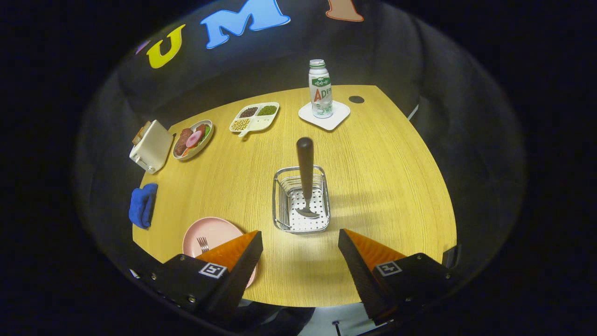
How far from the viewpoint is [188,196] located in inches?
13.14

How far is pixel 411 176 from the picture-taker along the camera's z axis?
273 mm

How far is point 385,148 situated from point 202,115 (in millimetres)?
804

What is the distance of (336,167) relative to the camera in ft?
1.040

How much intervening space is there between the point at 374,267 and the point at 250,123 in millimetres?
486

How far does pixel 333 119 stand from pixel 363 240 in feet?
1.249

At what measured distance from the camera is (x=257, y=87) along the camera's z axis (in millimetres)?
546

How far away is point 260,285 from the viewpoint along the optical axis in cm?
20.8

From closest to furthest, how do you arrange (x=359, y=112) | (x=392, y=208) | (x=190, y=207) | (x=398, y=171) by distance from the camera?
(x=392, y=208), (x=398, y=171), (x=190, y=207), (x=359, y=112)

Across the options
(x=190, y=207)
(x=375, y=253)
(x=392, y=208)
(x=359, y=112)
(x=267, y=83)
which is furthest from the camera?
(x=267, y=83)

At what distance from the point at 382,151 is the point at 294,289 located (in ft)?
1.255

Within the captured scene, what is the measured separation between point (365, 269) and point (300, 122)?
43.0cm

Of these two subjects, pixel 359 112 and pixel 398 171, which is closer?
pixel 398 171

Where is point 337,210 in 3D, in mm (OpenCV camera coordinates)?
(65, 75, 266)

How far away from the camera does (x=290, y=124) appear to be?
0.422m

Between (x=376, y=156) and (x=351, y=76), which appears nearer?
(x=376, y=156)

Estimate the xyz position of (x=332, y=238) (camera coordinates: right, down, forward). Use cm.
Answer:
(5.2, 12.8, 24.0)

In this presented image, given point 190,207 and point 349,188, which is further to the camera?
point 190,207

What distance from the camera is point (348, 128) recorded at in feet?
1.240

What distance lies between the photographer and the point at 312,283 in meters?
0.203

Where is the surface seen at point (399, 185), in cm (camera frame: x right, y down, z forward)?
(19.9, 2.5, 26.9)

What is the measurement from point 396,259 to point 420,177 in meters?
0.283

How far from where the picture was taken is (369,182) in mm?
286
